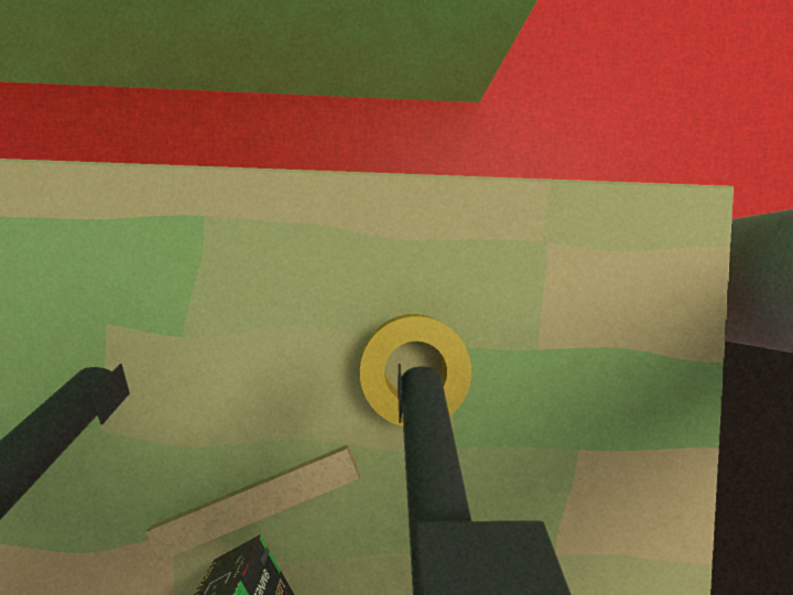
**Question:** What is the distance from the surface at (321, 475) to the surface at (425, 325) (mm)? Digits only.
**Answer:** 99

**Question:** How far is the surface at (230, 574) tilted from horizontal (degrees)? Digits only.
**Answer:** 90

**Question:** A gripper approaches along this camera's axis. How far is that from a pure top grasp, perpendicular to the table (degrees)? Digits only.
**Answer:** 3

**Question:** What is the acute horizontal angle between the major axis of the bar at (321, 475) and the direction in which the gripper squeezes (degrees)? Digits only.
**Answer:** 22

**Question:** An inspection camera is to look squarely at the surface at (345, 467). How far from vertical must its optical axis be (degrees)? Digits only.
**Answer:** 0

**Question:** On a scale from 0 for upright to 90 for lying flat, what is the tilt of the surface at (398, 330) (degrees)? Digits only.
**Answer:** 90

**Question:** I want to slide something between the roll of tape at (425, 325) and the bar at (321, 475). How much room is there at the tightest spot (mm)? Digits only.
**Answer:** 28

